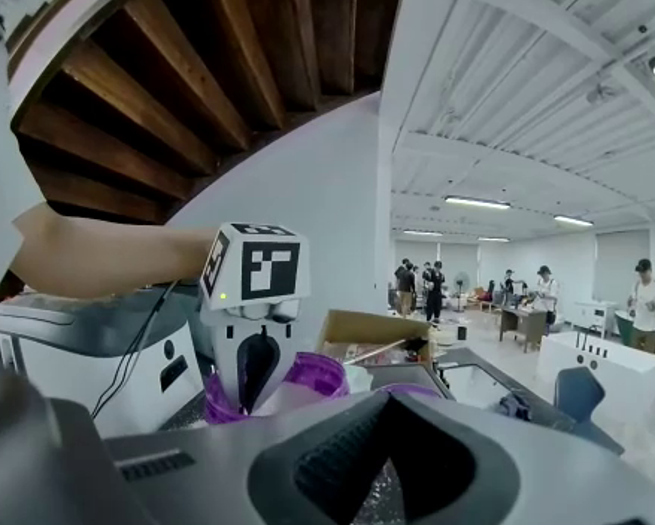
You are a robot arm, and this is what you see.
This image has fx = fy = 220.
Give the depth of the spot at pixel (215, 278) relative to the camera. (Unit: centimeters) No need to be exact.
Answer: Approximately 18 cm.
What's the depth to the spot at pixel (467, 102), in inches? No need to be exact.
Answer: Approximately 58 in.
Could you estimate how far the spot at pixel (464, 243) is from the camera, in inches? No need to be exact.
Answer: Approximately 183 in.
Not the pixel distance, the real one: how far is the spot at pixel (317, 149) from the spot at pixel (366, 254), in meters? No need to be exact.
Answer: Approximately 0.83 m.
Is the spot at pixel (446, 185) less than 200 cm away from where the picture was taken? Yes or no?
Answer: No.
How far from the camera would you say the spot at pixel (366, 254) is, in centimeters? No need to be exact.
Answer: Approximately 161 cm.
